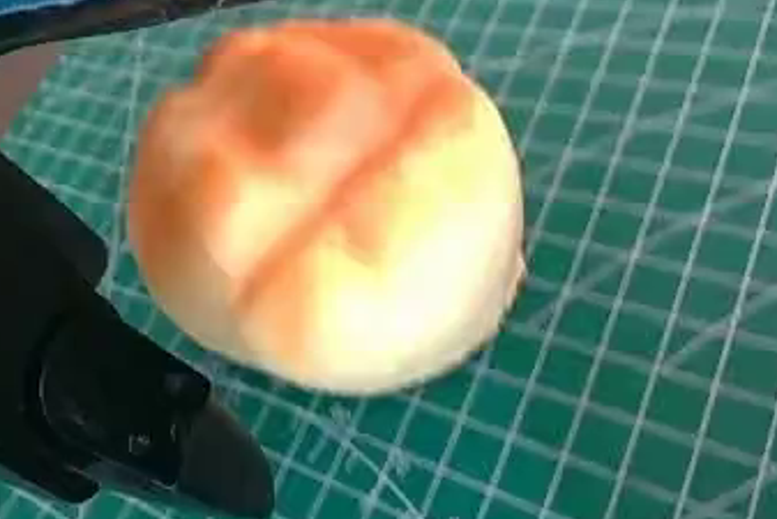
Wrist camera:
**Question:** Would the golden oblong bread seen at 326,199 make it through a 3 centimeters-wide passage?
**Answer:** No.

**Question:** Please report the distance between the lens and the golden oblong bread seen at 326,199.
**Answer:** ~15.3 centimeters.

